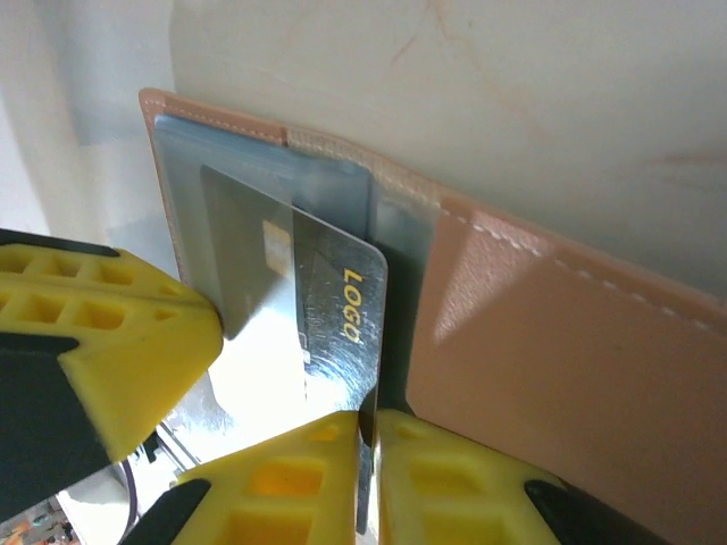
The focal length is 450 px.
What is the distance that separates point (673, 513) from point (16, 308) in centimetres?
13.1

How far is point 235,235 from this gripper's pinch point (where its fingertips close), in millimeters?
53

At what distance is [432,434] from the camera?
7.8 centimetres

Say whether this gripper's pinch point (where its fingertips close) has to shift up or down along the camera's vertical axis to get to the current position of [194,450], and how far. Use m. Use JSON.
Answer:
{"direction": "down", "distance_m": 0.073}

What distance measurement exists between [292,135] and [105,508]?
66.6 cm

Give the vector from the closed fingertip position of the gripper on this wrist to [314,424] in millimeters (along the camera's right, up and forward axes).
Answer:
(-10, 6, -12)

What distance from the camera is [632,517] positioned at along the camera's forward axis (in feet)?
0.216

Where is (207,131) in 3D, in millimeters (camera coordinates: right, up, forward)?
(-36, 33, 103)

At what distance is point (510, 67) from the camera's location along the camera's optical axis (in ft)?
0.194

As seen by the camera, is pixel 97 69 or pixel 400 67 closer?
pixel 400 67

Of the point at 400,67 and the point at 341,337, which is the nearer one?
the point at 400,67

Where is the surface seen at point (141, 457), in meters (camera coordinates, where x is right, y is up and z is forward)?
(-0.191, -0.161, 0.385)

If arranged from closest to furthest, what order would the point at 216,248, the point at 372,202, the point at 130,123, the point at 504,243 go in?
the point at 504,243 < the point at 372,202 < the point at 216,248 < the point at 130,123

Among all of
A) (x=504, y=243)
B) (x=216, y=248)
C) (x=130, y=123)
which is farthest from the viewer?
(x=130, y=123)

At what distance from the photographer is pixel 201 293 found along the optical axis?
13.0 centimetres

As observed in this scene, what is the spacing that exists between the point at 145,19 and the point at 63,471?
11.8 centimetres

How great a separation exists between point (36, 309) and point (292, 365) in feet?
0.206

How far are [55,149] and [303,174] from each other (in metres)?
0.217

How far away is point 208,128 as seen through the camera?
104 millimetres

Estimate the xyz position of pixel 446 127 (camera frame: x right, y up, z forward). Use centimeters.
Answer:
(1.3, 2.3, 6.9)

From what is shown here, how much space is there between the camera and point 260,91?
0.319 feet

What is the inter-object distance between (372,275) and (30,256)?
10.1 centimetres

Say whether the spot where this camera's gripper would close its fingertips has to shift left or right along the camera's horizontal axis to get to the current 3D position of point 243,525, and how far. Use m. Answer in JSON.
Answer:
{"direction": "left", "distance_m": 0.017}

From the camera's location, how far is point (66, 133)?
20.9cm

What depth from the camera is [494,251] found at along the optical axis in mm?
65

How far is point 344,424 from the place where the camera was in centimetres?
8.2
